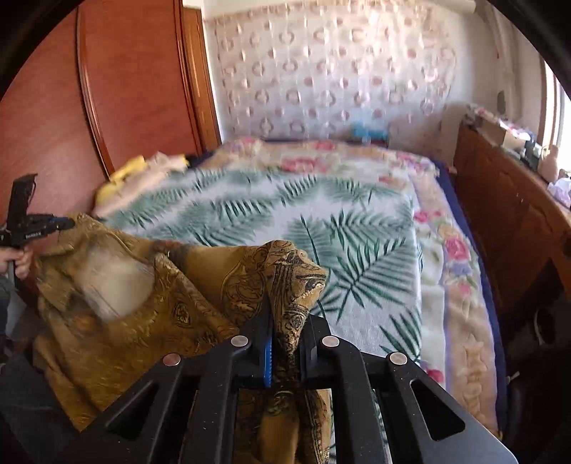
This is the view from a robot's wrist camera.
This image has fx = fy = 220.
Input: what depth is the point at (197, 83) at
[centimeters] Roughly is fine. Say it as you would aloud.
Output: one hundred sixty-one centimetres
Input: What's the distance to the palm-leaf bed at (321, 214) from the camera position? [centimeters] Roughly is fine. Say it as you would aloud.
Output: thirty-four centimetres
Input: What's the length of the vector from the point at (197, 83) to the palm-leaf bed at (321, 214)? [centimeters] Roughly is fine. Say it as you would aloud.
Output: two hundred nineteen centimetres
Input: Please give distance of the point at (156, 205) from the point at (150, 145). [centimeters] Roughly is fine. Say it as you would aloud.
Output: eighty-two centimetres
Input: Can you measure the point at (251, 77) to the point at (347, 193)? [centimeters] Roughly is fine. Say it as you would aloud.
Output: two hundred six centimetres
